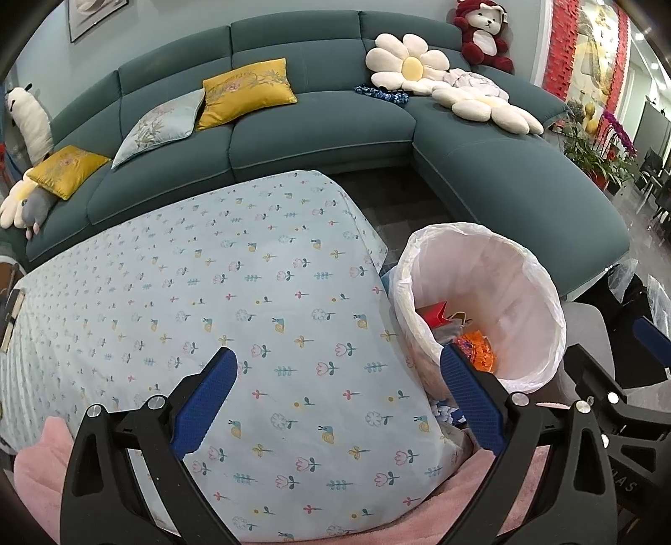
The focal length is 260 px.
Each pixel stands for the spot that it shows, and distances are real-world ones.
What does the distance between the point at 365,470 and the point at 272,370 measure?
5.73 inches

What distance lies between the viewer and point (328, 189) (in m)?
0.45

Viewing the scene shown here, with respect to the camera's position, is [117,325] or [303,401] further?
[117,325]

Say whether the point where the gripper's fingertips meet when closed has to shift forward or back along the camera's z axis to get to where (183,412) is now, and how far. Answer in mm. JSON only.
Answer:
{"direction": "back", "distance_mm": 68}

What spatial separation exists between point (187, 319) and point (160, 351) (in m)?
0.06

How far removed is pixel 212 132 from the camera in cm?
80.7

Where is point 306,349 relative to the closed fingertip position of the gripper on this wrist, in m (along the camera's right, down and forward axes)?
(-0.033, 0.051, 0.147)

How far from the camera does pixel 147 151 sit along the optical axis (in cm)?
76.3

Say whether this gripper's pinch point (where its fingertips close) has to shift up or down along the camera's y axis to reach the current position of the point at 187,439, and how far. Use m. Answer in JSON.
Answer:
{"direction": "down", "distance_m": 0.019}

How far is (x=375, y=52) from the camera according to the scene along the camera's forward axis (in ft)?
3.15

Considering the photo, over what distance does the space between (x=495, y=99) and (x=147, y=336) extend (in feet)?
4.80

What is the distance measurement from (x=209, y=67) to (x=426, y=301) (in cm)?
145.8

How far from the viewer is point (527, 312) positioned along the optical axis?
12.58 inches

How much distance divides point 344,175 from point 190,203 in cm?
89.5

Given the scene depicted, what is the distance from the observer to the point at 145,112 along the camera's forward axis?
35.18 inches

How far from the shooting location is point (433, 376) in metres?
0.25

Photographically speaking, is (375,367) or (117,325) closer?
(375,367)

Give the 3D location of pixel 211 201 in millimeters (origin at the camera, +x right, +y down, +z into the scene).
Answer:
(-247, -141, 457)

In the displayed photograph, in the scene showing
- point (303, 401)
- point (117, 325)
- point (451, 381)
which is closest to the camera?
point (451, 381)

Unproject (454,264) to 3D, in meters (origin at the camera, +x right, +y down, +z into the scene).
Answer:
(0.197, -0.014, 0.402)

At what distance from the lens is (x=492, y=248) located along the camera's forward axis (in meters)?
0.36

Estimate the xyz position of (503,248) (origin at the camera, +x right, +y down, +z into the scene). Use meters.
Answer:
(0.262, -0.037, 0.346)

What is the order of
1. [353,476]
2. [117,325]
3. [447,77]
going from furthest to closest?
[447,77]
[117,325]
[353,476]

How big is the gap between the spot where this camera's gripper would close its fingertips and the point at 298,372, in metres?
0.16

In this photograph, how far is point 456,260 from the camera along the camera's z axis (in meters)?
0.40

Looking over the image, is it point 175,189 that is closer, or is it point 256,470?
point 256,470

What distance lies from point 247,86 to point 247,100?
0.287 ft
